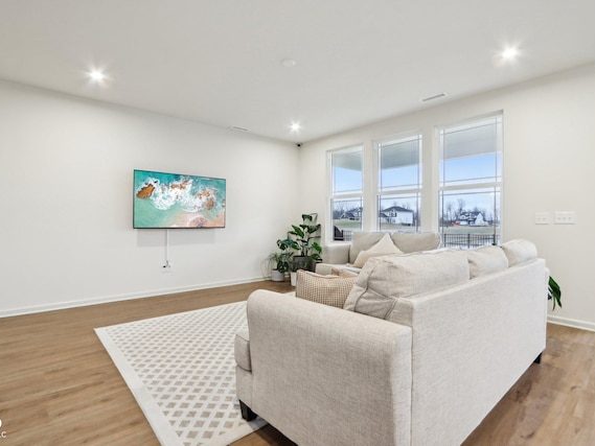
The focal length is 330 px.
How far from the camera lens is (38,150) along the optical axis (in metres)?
3.71

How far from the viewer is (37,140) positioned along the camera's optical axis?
370cm

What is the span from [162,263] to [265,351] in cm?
357

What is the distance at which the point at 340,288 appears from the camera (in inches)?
56.9

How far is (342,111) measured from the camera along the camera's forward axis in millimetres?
4502

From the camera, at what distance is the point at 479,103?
394 cm

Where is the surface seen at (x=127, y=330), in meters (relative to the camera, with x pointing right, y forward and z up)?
(-1.62, 3.06, -1.02)

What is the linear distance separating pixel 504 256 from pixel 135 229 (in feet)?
13.8

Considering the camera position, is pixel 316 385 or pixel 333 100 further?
pixel 333 100

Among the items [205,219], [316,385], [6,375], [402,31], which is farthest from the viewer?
[205,219]

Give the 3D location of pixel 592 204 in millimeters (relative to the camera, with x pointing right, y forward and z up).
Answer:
(2828, 3163, 181)

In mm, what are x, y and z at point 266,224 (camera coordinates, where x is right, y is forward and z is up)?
(-564, 5813, -18)

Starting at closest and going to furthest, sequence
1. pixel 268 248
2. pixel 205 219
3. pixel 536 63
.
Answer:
pixel 536 63 → pixel 205 219 → pixel 268 248

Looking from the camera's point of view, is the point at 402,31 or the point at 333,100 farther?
the point at 333,100

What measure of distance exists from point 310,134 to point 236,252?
7.81ft

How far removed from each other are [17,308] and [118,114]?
2.60 metres

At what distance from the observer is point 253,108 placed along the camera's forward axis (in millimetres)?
4363

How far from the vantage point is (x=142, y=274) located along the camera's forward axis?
445cm

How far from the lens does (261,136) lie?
5.74m

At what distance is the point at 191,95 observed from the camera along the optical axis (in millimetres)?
3942

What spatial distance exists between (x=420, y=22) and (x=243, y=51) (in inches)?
59.2

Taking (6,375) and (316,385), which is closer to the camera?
(316,385)

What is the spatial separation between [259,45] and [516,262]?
2.60 meters
